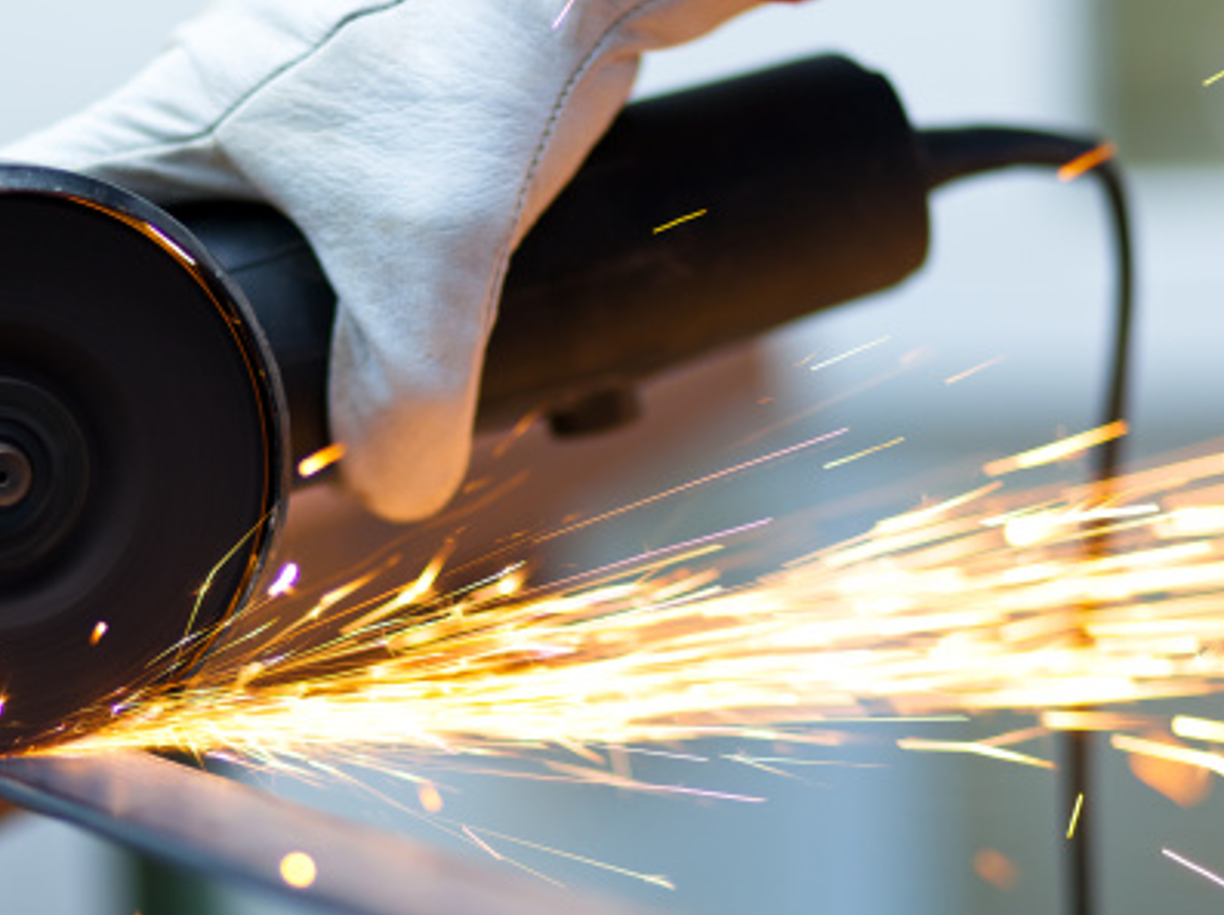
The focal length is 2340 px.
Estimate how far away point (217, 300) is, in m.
0.509
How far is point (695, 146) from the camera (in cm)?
55.8
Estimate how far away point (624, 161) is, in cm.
55.4
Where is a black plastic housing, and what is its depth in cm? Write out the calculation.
Pixel: (618, 254)
Edge pixels: (272, 340), (920, 167)
Size in the image = sqrt((920 - 272)^2 + (340 - 167)^2) = 671 px
Physical size ≈ 16.0 cm
Depth = focal length * physical size / size in the image = 2340 * 16.0 / 671 = 55.8 cm
